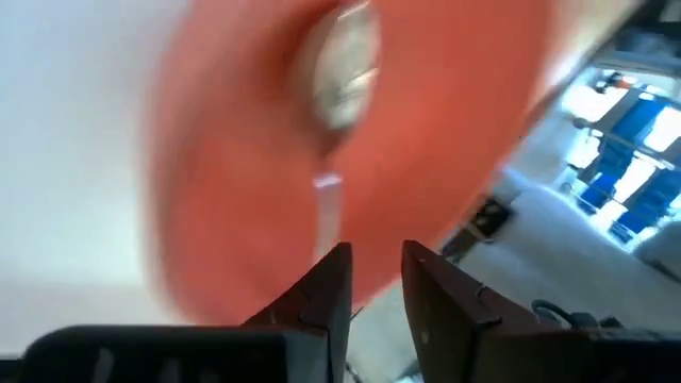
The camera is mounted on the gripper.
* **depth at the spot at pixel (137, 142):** 13 centimeters.
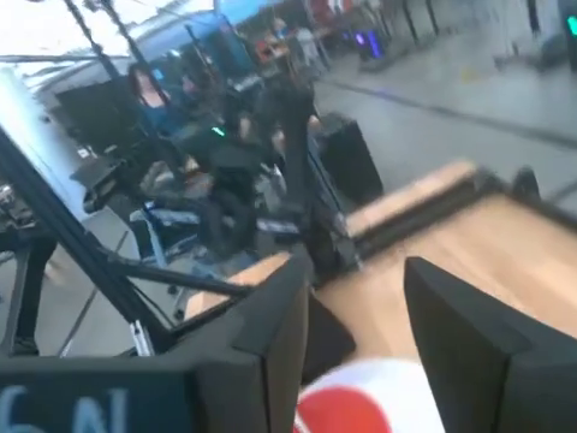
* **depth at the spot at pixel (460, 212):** 75 centimeters.
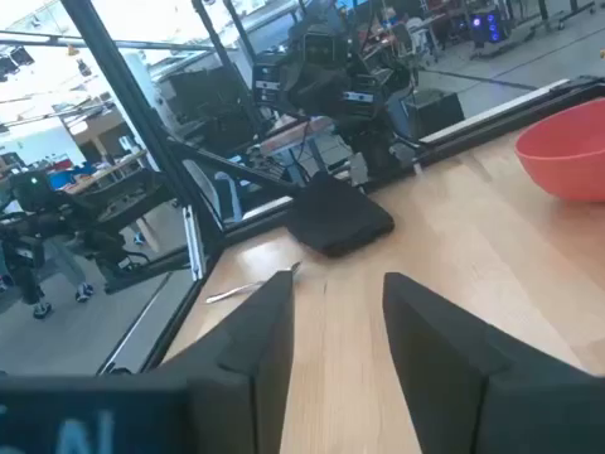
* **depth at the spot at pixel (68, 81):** 432 centimeters.
